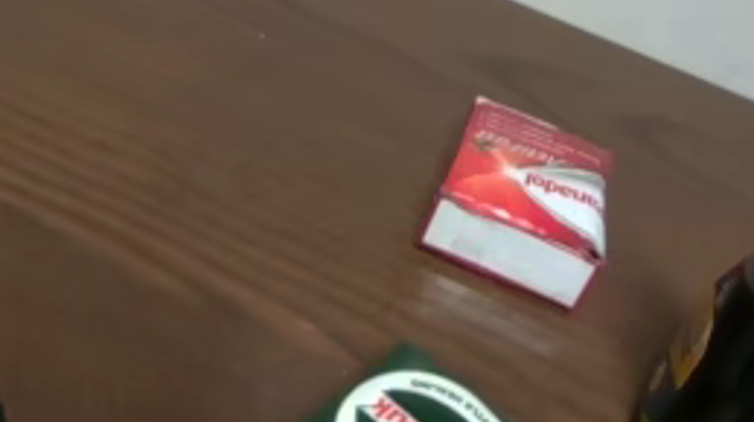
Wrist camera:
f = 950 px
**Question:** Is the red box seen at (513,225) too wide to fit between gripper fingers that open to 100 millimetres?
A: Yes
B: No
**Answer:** B

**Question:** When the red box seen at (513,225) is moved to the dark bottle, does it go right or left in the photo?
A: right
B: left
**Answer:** A

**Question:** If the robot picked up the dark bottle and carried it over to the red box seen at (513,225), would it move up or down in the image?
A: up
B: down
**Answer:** A

